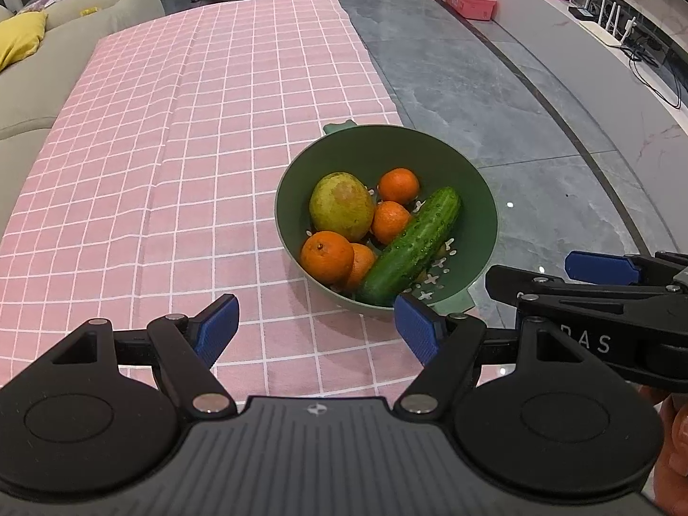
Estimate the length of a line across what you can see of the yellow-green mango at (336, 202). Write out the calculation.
Actual size ~ 6.2 cm
Edge pixels: (311, 194), (373, 215)
Size in the image = sqrt((373 - 311)**2 + (215 - 194)**2) = 65 px
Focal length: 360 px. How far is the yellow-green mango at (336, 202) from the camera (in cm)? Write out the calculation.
Distance from the camera = focal length * actual size / size in the image = 360 * 6.2 / 65 = 34.3 cm
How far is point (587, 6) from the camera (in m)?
1.09
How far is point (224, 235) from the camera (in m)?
0.38
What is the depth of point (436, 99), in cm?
116.9
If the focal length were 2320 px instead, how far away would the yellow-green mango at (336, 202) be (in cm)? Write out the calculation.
Distance from the camera = focal length * actual size / size in the image = 2320 * 6.2 / 65 = 221.3 cm
